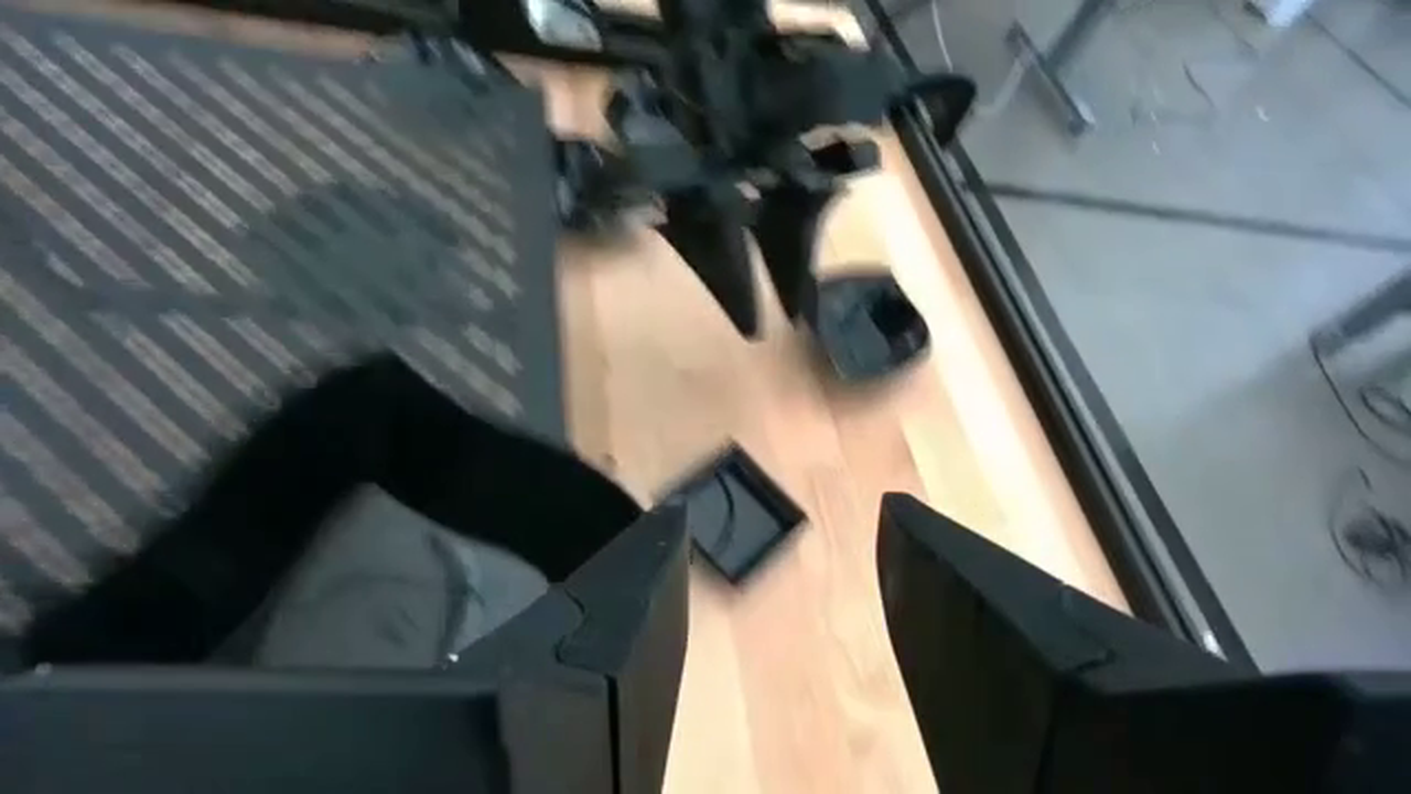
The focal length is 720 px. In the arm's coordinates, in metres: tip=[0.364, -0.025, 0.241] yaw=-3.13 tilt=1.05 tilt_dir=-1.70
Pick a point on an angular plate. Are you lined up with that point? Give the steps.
Angular plate: at (331, 508)
Going straight down, the gripper lands at: (665, 699)
Offset right in the picture ≈ -0.086 m
Offset up in the picture ≈ 0.033 m
Picture right, in the arm's axes = (cos(yaw), sin(yaw)) = (cos(-3.13), sin(-3.13)) = (-1.000, -0.012)
Picture up, in the arm's axes = (-sin(yaw), cos(yaw)) = (0.012, -1.000)
Move = offset right * picture right + offset up * picture up = -0.086 * (-1.000, -0.012) + 0.033 * (0.012, -1.000) = (0.086, -0.032) m
Goal = tip + move = (0.364, -0.025) + (0.086, -0.032) = (0.450, -0.057) m
Length of the move = sqrt(0.086^2 + (-0.032)^2) = 0.092 m
Lined up (within 0.02 m)? 0.092 >= 0.02, so no
